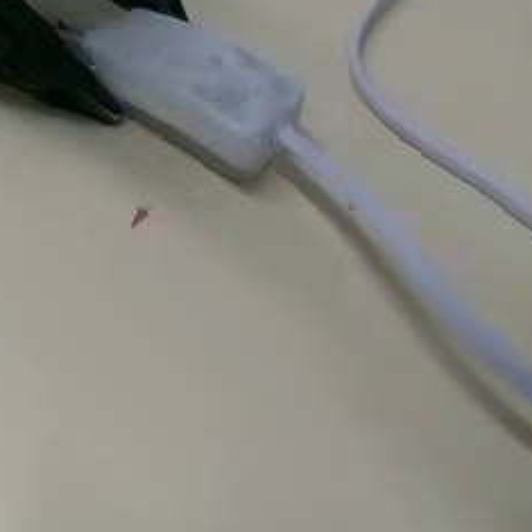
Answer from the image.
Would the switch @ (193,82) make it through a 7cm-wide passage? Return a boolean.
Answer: true
